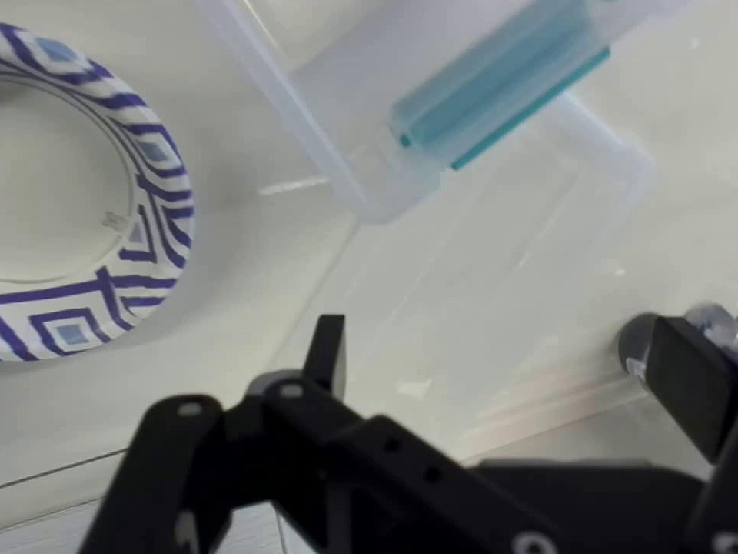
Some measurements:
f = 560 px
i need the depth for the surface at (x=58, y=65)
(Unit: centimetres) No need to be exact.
23
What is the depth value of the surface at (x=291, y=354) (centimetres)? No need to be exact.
37
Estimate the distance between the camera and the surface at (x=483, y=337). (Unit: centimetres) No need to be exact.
42
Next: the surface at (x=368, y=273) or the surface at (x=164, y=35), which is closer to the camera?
surface at (x=164, y=35)
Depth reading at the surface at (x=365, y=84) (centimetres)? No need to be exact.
30
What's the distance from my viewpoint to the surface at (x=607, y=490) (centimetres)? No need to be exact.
9
